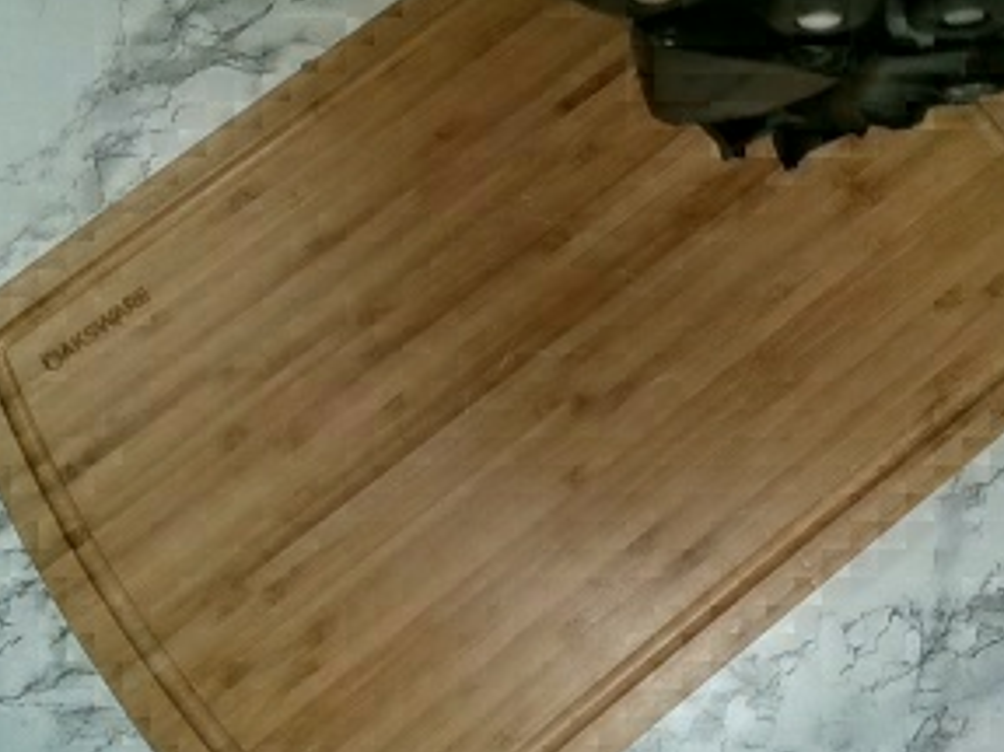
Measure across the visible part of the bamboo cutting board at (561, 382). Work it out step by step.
Real size ≈ 29.6 cm
Edge pixels: (323, 56), (749, 641)
Apparent size = √((749 - 323)² + (641 - 56)²) = 724 px
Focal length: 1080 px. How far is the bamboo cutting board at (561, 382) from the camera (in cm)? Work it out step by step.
Distance = focal length × real size / apparent size = 1080 × 29.6 / 724 = 44.2 cm
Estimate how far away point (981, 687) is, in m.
0.407
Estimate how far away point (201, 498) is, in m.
0.420
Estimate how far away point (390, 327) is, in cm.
43.2
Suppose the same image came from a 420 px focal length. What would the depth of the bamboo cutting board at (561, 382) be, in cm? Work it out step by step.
Distance = focal length × real size / apparent size = 420 × 29.6 / 724 = 17.2 cm
